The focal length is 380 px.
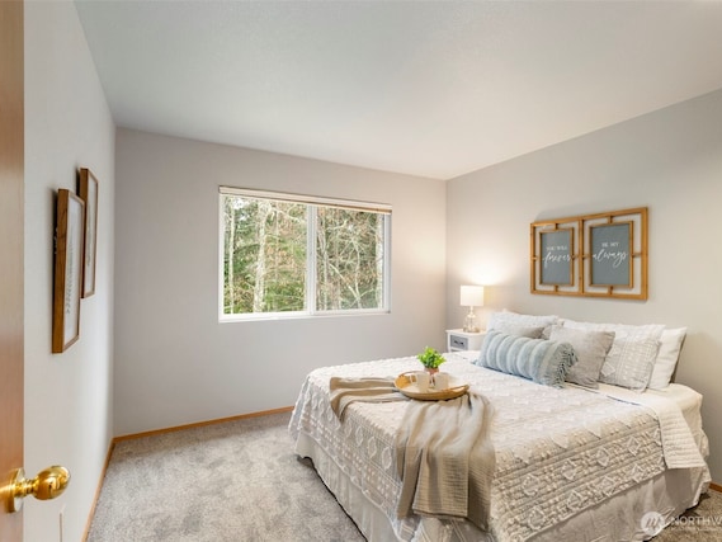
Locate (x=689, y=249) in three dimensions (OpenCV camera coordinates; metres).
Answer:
(2.22, -0.15, 2.62)

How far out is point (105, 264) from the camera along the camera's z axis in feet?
8.40

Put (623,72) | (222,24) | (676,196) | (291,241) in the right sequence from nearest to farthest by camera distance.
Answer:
1. (222,24)
2. (623,72)
3. (676,196)
4. (291,241)

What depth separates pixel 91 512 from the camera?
207 cm

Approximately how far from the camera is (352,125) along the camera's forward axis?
2.98 metres

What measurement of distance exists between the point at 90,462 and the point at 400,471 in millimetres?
1709

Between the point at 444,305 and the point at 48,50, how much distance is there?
420 centimetres

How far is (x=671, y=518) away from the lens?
7.05ft

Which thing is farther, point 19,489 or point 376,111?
point 376,111

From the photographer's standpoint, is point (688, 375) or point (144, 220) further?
point (144, 220)

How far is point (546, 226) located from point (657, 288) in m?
1.00

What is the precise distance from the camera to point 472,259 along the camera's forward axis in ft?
14.1

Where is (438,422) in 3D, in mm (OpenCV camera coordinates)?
(383, 751, 1888)

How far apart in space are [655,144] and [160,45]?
329cm

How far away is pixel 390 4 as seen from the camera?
1.67m

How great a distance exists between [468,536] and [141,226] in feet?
10.1

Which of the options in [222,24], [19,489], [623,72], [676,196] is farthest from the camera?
[676,196]

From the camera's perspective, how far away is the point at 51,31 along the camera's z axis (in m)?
1.30

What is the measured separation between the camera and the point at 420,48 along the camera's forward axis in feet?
6.53

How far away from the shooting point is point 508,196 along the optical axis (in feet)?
12.8

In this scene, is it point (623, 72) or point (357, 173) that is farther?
point (357, 173)

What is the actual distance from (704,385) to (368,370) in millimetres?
2220

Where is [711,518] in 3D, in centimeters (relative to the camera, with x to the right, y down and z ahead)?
(199, 141, 220)
